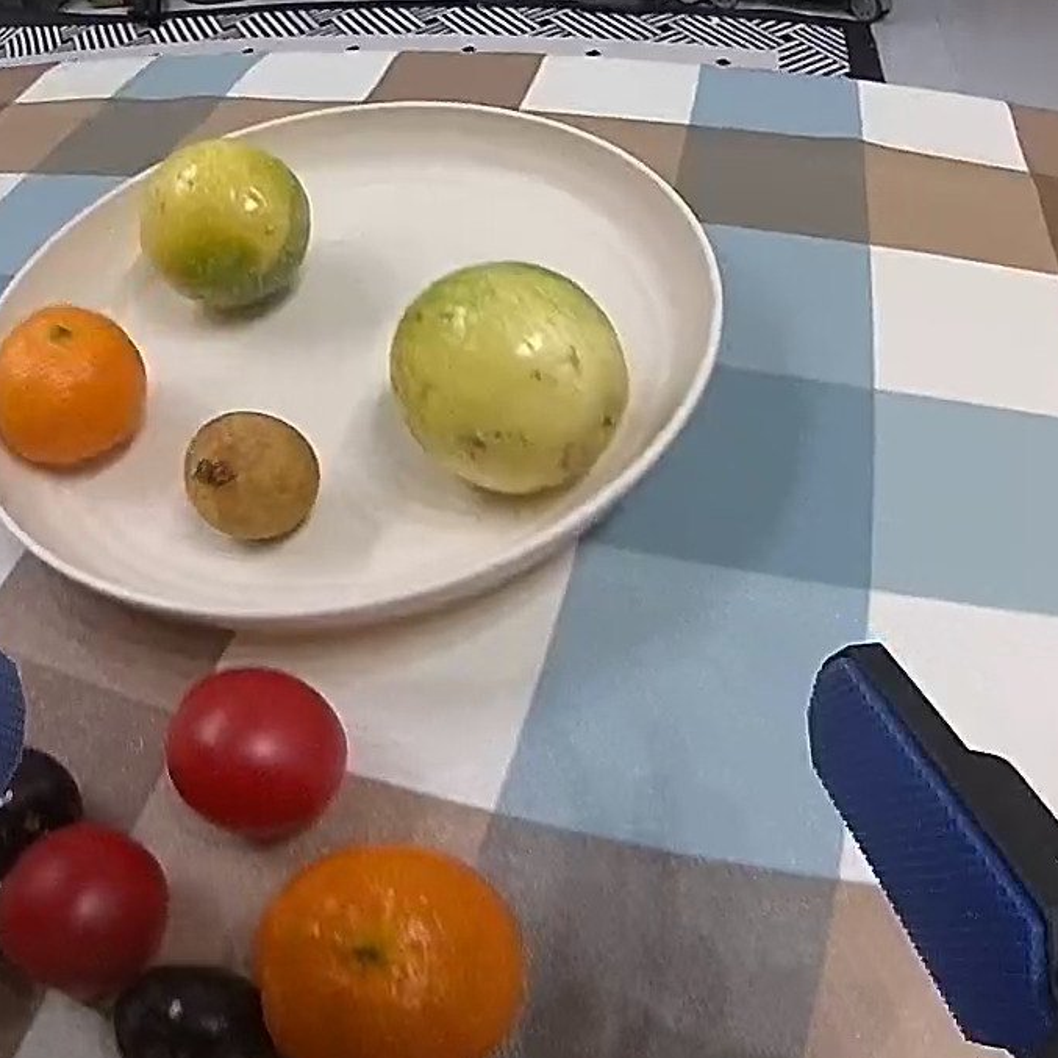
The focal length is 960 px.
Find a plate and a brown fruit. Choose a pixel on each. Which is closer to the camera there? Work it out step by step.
Plate: at (419, 191), depth: about 30.4 cm
Brown fruit: at (246, 474), depth: about 19.8 cm
Depths: 19.8 < 30.4
Closer: brown fruit
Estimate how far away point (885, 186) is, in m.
0.290
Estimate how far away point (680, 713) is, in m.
0.174
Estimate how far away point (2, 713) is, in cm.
10.2
